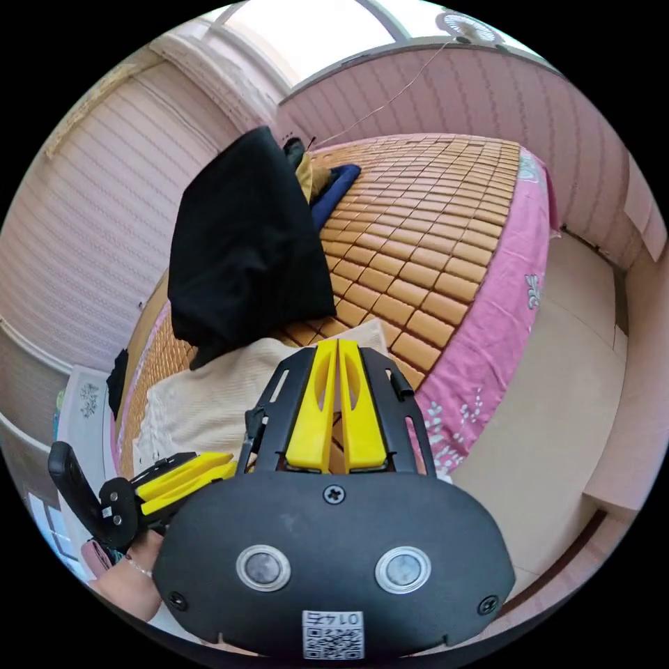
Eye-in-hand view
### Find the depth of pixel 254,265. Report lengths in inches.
Approximately 7.0 in.

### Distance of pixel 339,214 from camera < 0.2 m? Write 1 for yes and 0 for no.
0

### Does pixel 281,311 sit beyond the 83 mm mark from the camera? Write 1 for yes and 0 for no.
1

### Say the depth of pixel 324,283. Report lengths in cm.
Approximately 18.7 cm.

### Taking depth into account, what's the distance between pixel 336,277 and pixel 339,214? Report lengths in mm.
Approximately 144 mm.

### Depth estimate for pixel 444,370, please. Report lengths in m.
Approximately 0.138 m.

